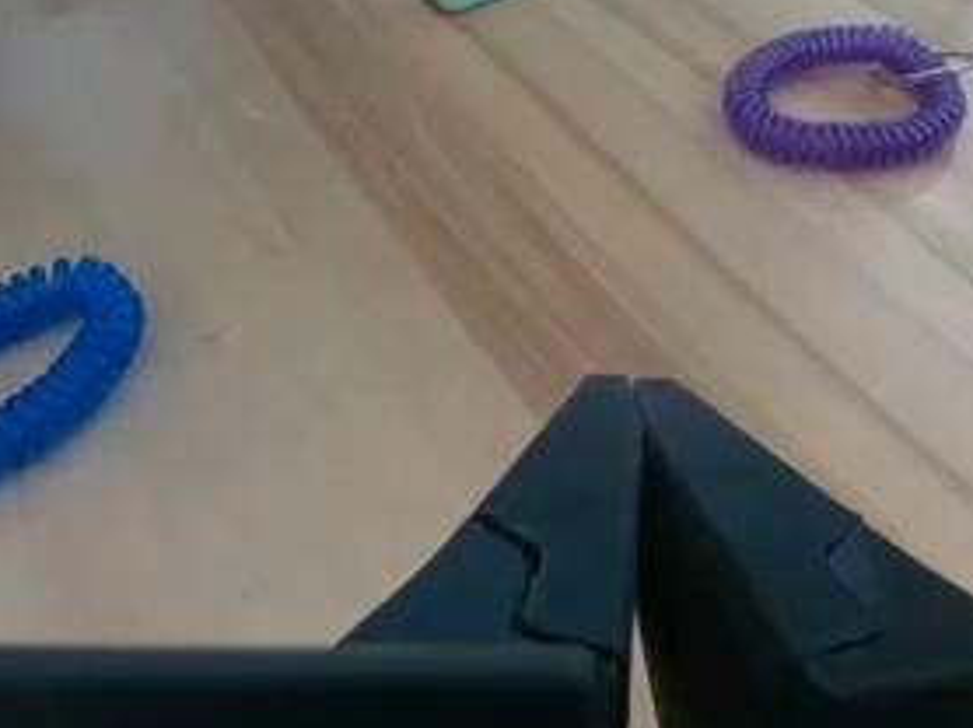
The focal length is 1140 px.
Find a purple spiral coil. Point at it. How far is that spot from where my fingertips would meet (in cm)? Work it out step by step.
Where the fingertips would meet: at (649, 420), depth ≈ 10.9 cm
Purple spiral coil: at (817, 145), depth ≈ 24.7 cm
Forward = object depth - fingertip depth = 24.7 - 10.9 = 13.8 cm
Right of the fingertips ≈ 5.0 cm
Down from the fingertips ≈ -3.6 cm
Total distance = √(forward² + right² + down²) = √(13.8² + 5.0² + (-3.6)²) = 15.1 cm
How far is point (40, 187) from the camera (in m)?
0.252
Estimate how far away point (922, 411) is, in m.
0.198
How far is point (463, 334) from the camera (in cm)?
21.5
